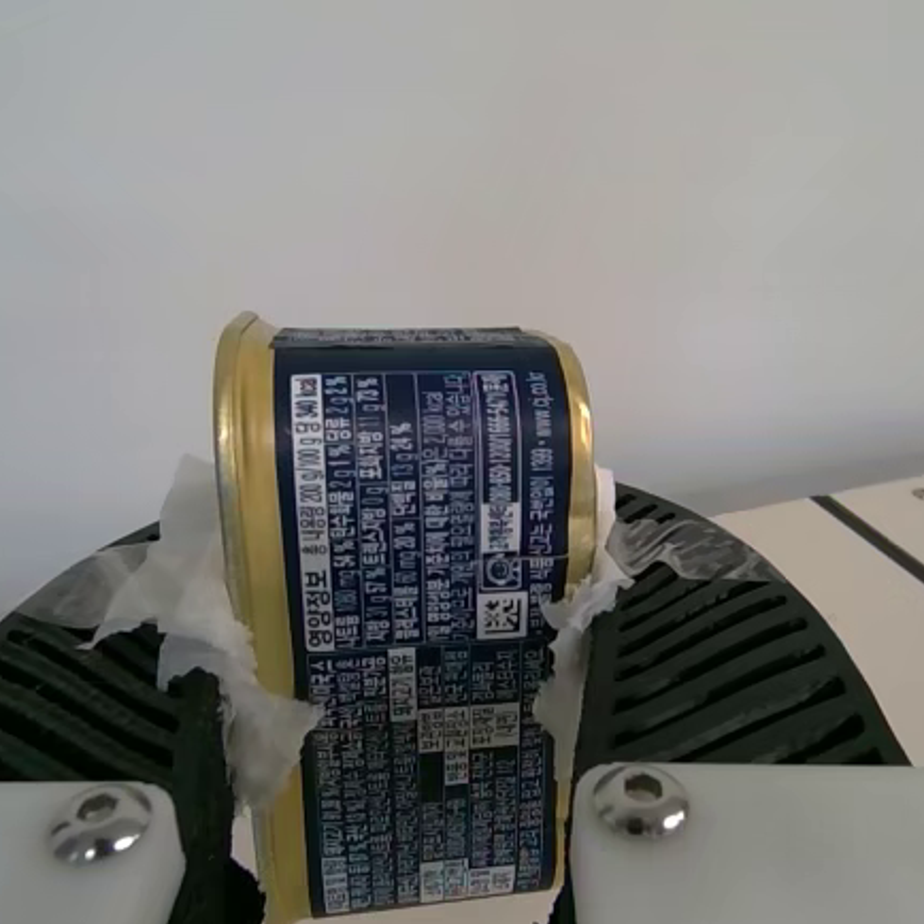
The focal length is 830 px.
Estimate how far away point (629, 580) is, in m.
0.11
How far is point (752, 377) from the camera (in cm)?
53.5
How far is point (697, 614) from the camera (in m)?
0.10
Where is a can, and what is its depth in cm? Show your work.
Location: (426, 620)
Edges: (246, 627), (564, 597)
Apparent size = √((564 − 246)² + (627 − 597)²) = 319 px
Actual size ≈ 4.0 cm
Distance from the camera = focal length × actual size / apparent size = 830 × 4.0 / 319 = 10.4 cm
